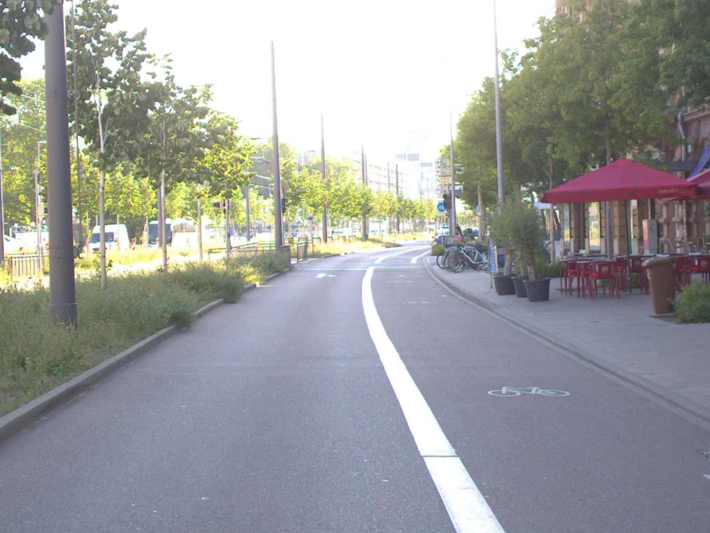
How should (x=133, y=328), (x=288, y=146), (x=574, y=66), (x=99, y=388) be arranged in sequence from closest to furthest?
(x=99, y=388) < (x=133, y=328) < (x=574, y=66) < (x=288, y=146)

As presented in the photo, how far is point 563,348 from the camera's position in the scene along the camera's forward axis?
22.7 m

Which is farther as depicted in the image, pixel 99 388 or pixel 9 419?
pixel 99 388

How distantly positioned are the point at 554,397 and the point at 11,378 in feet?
17.3

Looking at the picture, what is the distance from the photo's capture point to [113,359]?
62.7ft

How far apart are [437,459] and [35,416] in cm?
337

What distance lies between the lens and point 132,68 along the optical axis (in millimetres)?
26764

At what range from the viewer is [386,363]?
19982 millimetres

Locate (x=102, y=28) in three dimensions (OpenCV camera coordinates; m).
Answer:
(-4.15, -3.88, 26.57)

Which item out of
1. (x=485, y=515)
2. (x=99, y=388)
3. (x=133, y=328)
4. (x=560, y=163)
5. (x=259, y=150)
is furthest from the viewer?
(x=259, y=150)

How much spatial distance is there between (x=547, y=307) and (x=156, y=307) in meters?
11.3

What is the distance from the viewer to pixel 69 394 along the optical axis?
14956 mm

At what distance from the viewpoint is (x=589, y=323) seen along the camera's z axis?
1066 inches

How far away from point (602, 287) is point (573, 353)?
42.9 feet

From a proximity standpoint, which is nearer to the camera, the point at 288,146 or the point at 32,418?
the point at 32,418

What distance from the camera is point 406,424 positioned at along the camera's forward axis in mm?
13738

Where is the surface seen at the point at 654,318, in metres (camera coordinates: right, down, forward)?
(5.00, 0.86, 27.01)

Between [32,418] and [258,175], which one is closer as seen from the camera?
[32,418]

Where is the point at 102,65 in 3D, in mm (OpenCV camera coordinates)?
(-4155, -3271, 26587)

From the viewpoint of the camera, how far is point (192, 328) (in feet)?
83.3

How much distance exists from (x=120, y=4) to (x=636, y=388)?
12.7 metres

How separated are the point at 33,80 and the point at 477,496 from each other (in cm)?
771

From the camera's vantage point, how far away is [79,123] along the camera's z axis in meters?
21.7
